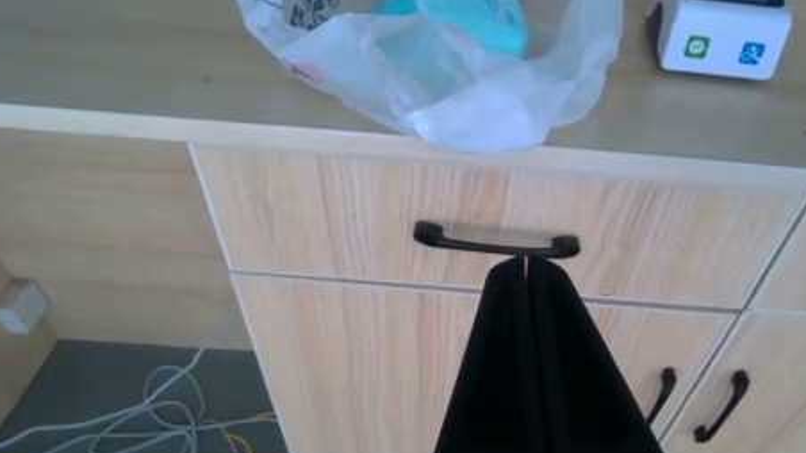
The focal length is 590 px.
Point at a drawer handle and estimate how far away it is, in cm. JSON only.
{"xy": [439, 241], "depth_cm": 45.5}
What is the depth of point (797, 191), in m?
0.391
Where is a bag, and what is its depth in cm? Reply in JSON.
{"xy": [468, 97], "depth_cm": 30.7}
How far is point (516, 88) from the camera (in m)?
0.310
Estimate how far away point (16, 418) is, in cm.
125.9
